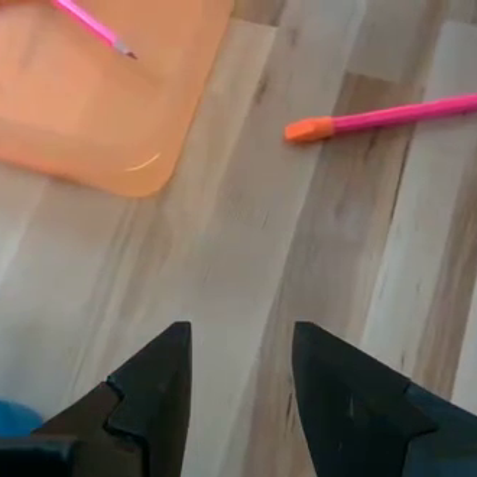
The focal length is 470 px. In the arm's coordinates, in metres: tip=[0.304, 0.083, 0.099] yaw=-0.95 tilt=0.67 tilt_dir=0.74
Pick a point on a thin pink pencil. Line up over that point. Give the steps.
Thin pink pencil: pixel (314, 129)
Going straight down, the gripper lands at: (252, 381)
Offset right in the image ≈ 0.035 m
Offset up in the image ≈ 0.126 m
Image right, in the arm's axes = (cos(yaw), sin(yaw)) = (cos(-0.95), sin(-0.95)) = (0.582, -0.813)
Image up, in the arm's axes = (-sin(yaw), cos(yaw)) = (0.813, 0.582)
Move = offset right * image right + offset up * image up = 0.035 * (0.582, -0.813) + 0.126 * (0.813, 0.582) = (0.123, 0.045) m
New position = tip + move = (0.304, 0.083) + (0.123, 0.045) = (0.427, 0.128) m
Distance to move = sqrt(0.123^2 + 0.045^2) = 0.131 m
Lined up before moving (within 0.02 m)? 0.131 >= 0.02, so no
